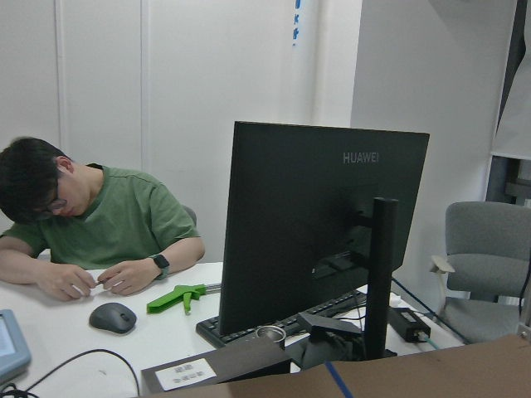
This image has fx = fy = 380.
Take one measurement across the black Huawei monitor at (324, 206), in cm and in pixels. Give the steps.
True size ~ 30.9 cm
Edge pixels: (317, 303), (331, 128)
Size in pixels = sqrt((331 - 317)**2 + (303 - 128)**2) = 176 px
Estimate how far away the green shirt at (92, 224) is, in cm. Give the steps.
True size ~ 44.1 cm
Edge pixels: (33, 249), (170, 193)
Size in pixels = sqrt((170 - 33)**2 + (249 - 193)**2) = 148 px
Depth = focal length * true size / size in pixels = 380 * 44.1 / 148 = 113.2 cm
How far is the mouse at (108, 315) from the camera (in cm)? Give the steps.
True size ~ 9.3 cm
Edge pixels: (93, 311), (134, 322)
Size in pixels = sqrt((134 - 93)**2 + (322 - 311)**2) = 42 px
Depth = focal length * true size / size in pixels = 380 * 9.3 / 42 = 84.1 cm
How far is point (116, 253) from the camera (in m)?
1.207
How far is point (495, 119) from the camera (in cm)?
214.2
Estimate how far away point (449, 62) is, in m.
1.963
